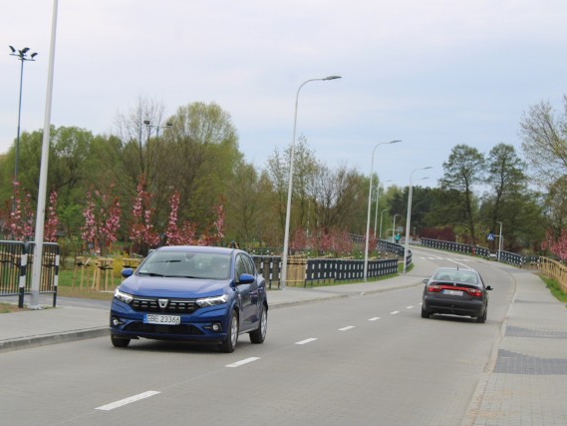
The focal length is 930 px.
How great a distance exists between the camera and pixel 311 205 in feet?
244

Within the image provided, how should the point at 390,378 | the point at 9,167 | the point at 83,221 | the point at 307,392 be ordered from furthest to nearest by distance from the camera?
the point at 9,167 > the point at 83,221 > the point at 390,378 > the point at 307,392

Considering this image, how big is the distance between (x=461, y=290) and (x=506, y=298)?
70.4 feet

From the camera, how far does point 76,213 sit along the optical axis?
67.1 m

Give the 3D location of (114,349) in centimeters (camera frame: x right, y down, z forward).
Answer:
(-250, 201, 1366)

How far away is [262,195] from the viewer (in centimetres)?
6569

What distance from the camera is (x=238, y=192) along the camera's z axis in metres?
64.9

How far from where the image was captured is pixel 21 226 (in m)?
38.9

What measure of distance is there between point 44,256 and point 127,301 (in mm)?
7098

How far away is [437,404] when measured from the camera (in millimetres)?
10013

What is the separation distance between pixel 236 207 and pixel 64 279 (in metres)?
32.4

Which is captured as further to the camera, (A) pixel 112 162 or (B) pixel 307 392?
(A) pixel 112 162

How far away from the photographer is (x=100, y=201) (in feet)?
172

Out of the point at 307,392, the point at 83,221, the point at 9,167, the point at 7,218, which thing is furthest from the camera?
the point at 9,167

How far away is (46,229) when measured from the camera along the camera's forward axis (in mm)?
37140

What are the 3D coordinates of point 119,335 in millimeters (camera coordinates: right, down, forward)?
(-2389, 1781, 13473)

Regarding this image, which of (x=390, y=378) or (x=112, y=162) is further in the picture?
(x=112, y=162)

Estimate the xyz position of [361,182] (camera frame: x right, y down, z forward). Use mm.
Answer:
(6410, -2548, 76427)

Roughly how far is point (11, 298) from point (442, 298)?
38.2ft

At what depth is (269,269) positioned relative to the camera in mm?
37501

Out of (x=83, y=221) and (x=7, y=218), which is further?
(x=83, y=221)

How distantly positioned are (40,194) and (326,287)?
1084 inches

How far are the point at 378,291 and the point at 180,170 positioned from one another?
13077 mm
